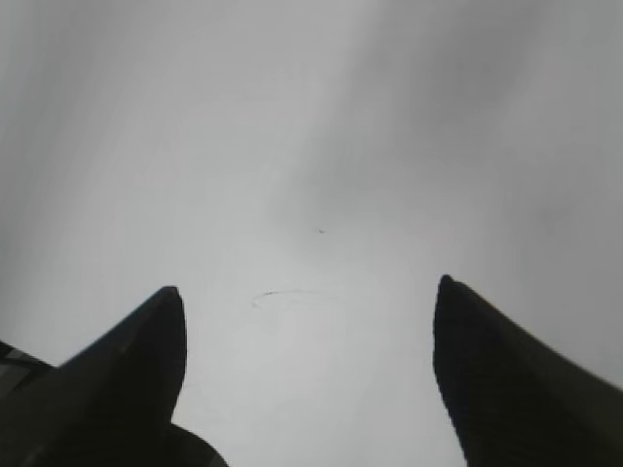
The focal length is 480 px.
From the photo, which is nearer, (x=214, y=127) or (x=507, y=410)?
(x=507, y=410)

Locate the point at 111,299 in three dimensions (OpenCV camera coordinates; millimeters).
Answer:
(-122, 50, 291)

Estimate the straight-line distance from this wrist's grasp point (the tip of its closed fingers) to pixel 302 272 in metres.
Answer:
0.157

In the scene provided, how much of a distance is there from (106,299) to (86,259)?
0.027 meters

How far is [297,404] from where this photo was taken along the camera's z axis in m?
0.283

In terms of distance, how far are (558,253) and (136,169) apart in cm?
24.4

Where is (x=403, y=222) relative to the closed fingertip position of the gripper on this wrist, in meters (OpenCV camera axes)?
(0.052, -0.022, 0.149)

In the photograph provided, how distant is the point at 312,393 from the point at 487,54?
214 mm

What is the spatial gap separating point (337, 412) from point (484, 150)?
0.562 ft

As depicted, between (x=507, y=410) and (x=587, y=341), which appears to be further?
(x=587, y=341)

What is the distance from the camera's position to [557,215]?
261 mm

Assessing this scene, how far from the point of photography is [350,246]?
0.898ft

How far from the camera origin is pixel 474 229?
0.266m

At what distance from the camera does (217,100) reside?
0.277 m

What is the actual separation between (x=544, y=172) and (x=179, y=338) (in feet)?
0.722

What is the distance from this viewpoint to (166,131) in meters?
0.281

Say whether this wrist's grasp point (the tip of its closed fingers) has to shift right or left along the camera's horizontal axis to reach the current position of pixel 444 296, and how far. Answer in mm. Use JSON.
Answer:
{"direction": "right", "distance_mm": 32}

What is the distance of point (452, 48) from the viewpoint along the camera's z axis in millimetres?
262

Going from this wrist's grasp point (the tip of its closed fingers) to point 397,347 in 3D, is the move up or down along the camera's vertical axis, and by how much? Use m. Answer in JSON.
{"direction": "down", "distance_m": 0.050}

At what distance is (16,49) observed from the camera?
28.7 cm

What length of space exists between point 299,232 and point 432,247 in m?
0.076

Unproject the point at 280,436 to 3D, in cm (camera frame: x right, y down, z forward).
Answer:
(-2.0, 13.1, 28.5)

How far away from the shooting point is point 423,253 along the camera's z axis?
0.884ft

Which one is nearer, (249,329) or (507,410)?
(507,410)

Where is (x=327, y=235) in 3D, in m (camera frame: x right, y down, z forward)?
(0.008, 0.012, 0.275)
